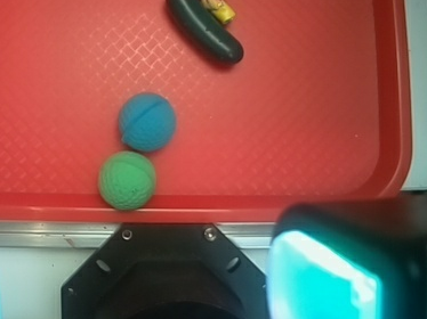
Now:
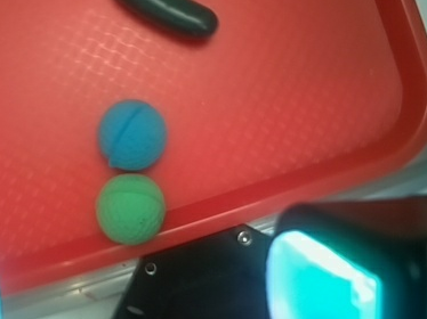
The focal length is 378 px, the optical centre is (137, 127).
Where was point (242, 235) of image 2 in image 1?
[209, 231]
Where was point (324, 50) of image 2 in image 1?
[323, 105]
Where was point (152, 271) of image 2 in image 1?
[127, 237]
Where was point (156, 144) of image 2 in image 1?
[164, 134]
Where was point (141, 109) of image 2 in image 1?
[160, 103]
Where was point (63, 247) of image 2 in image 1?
[60, 197]
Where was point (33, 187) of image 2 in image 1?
[52, 140]
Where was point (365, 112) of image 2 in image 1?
[341, 166]
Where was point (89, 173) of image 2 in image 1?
[101, 144]
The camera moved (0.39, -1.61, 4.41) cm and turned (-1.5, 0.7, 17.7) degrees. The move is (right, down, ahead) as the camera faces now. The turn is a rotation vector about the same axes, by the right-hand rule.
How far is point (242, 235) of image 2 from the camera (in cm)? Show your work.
In image 1: (209, 231)
Lens distortion: small
Corrected for the turn = (209, 231) rotated by (1.5, -0.7, -17.7) degrees = (230, 195)
Shift in y = 195 - 235 = -40 px
Pixels from centre = 195 - 127 = 68 px
Depth = (focal length × move down - pixels from centre × move ahead) / shift = (378 × (-1.61) - 68 × 4.41) / (-40) = (-608.58 - 299.88) / (-40) = -908.46 / (-40) = 22.7 cm
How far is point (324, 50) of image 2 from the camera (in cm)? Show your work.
In image 1: (323, 105)
Lens distortion: too large to triangulate
Depth by eye ≈ 24.4 cm
